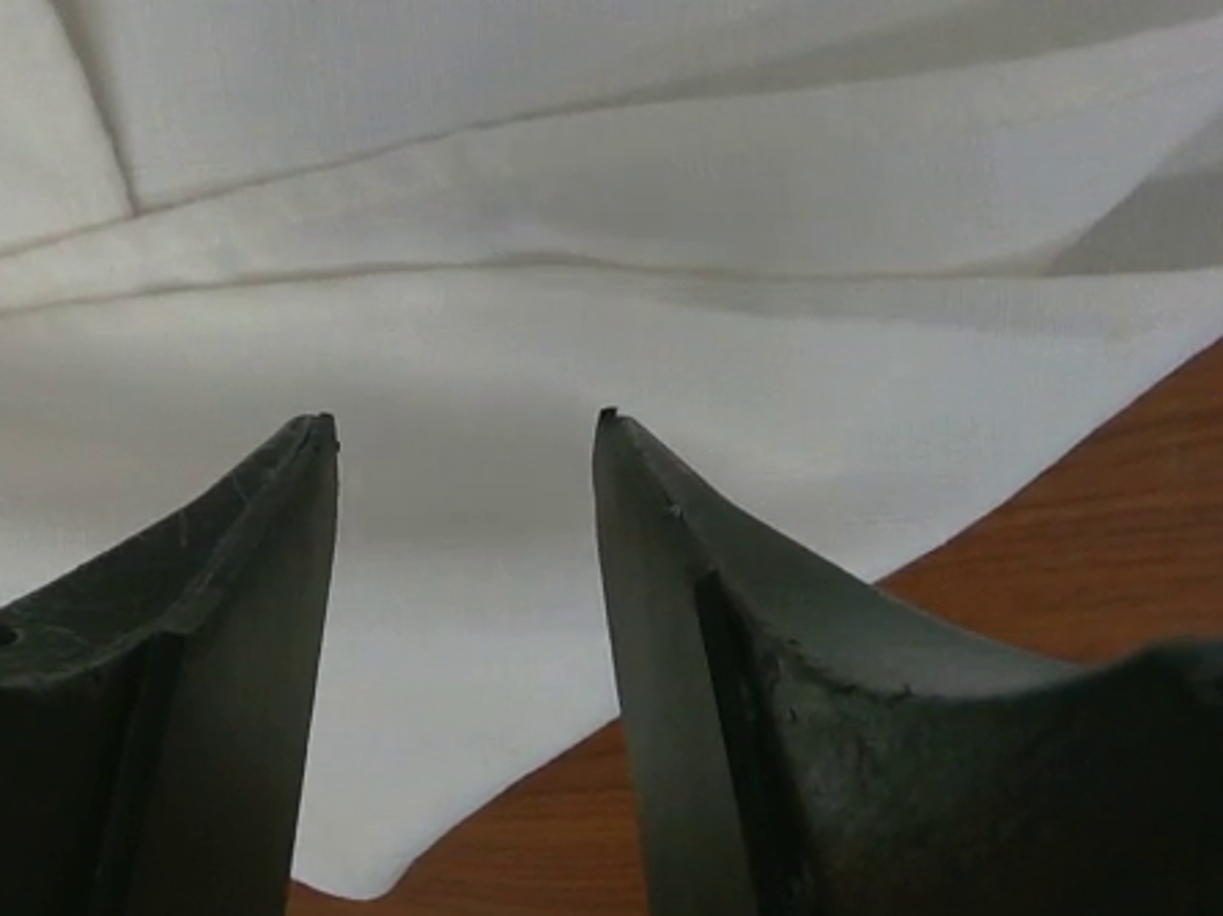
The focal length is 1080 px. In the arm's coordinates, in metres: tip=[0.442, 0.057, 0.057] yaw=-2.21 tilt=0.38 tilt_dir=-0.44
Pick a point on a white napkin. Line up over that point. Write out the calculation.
White napkin: at (774, 42)
Spot straight below the gripper: (483, 293)
Offset right in the image ≈ 0.043 m
Offset up in the image ≈ 0.044 m
Image right, in the arm's axes = (cos(yaw), sin(yaw)) = (cos(-2.21), sin(-2.21)) = (-0.597, -0.803)
Image up, in the arm's axes = (-sin(yaw), cos(yaw)) = (0.803, -0.597)
Move = offset right × image right + offset up × image up = 0.043 × (-0.597, -0.803) + 0.044 × (0.803, -0.597) = (0.010, -0.061) m
Goal = tip + move = (0.442, 0.057) + (0.010, -0.061) = (0.452, -0.004) m
Length of the move = √(0.010² + (-0.061)²) = 0.062 m
Lined up before the move (within 0.02 m)? 0.062 ≥ 0.02, so no
